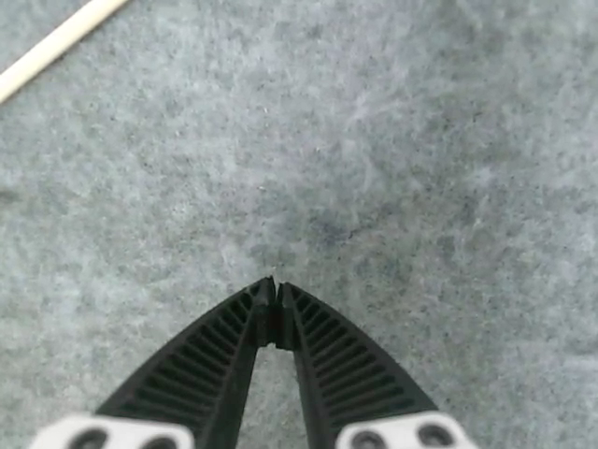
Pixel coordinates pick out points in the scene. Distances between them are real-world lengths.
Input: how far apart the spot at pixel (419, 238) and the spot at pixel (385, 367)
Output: Roughly 5.7 cm in a straight line.
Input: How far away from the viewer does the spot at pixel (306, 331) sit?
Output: Maybe 10.8 cm.
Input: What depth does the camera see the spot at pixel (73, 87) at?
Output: Roughly 13.2 cm from the viewpoint.
